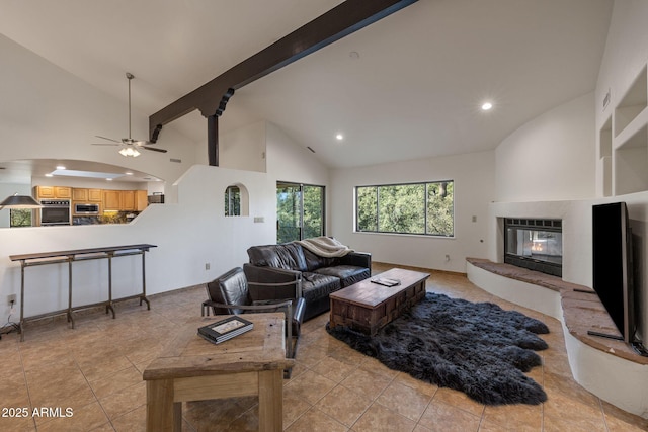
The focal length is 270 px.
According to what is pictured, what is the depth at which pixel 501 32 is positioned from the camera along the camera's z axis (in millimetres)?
2869

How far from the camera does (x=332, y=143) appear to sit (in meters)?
6.06

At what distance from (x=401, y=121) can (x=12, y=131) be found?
255 inches

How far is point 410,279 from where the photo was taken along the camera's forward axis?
3674mm

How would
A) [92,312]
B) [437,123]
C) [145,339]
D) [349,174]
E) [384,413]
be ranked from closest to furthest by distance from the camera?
1. [384,413]
2. [145,339]
3. [92,312]
4. [437,123]
5. [349,174]

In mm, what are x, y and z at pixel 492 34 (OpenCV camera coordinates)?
(1811, -1947, 2910)

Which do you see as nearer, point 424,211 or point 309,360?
point 309,360

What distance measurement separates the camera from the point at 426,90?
3.91 metres

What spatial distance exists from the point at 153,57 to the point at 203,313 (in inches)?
158

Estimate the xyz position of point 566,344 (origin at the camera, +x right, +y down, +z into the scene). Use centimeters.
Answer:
(226, 120, 253)

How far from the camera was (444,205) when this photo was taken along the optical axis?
231 inches

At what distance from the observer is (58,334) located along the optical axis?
3.11 m

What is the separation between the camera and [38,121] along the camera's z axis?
15.2 feet

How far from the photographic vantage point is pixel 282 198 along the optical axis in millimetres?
6426

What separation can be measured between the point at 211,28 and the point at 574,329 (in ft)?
16.0

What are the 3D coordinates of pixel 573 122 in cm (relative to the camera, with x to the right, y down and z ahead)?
(329, -123, 357)

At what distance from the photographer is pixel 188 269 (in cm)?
471

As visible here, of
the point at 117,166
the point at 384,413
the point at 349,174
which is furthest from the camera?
the point at 349,174

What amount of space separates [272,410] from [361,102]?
4303 millimetres

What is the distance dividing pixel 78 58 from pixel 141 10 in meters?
2.14

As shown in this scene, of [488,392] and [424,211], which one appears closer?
[488,392]

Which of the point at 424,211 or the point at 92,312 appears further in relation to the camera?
the point at 424,211

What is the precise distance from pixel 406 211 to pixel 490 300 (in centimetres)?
282
